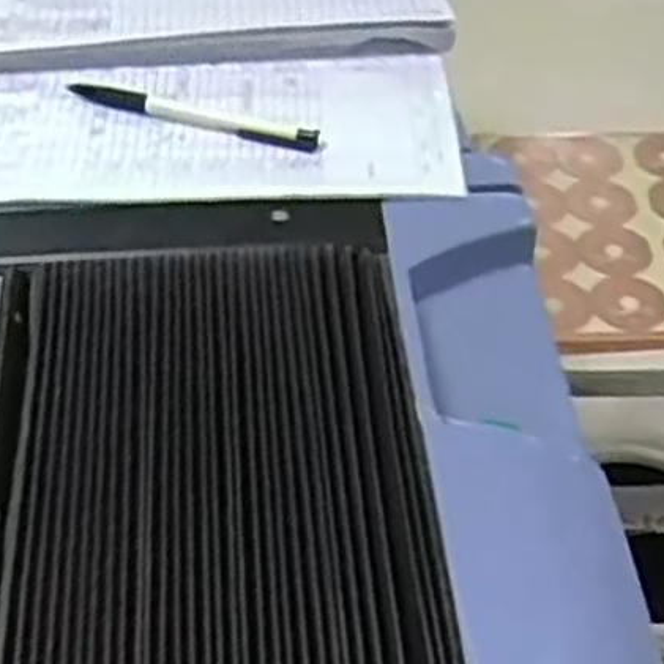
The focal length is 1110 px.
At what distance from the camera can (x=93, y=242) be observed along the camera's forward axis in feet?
1.780

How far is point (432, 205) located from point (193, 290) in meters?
0.127

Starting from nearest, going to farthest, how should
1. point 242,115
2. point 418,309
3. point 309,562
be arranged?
point 309,562
point 418,309
point 242,115

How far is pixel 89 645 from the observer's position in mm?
392

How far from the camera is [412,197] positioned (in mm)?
558

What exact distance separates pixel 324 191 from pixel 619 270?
0.359 meters

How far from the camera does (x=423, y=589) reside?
0.407 meters

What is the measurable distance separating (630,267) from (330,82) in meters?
0.327

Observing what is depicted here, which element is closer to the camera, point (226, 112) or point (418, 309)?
point (418, 309)

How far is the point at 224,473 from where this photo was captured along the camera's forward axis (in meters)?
0.438

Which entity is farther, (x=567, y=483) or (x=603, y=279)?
(x=603, y=279)

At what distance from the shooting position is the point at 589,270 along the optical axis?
2.736 ft

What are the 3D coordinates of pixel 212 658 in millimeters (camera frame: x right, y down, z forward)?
(-42, 114, 382)

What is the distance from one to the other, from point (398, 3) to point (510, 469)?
313 millimetres

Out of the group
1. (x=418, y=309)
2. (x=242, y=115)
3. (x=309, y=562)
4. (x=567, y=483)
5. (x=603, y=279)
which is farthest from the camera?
(x=603, y=279)

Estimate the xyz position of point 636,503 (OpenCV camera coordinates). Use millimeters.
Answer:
(264, 148, 934)

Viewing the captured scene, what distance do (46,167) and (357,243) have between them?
0.536 feet

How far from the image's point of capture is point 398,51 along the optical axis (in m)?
0.639

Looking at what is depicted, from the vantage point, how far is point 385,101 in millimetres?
616

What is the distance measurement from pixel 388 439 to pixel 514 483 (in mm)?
56

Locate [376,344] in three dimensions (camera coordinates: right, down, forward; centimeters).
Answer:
(2.0, 0.6, 49.1)

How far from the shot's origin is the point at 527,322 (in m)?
0.536
